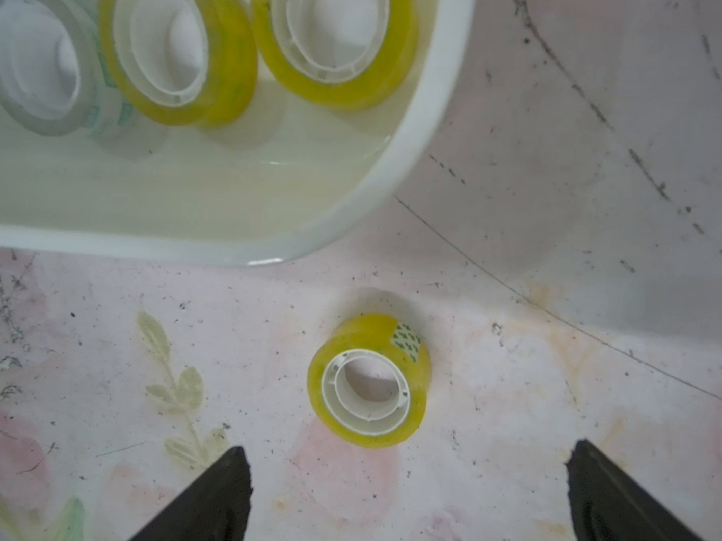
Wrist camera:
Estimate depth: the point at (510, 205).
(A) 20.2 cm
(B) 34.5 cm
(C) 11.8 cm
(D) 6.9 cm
C
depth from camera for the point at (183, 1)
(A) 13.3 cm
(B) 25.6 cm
A
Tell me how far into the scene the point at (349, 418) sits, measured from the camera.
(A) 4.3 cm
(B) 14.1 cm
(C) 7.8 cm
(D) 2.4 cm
B
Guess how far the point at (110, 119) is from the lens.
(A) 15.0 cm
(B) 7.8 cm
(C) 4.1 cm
A
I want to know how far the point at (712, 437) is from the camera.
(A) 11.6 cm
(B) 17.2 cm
A
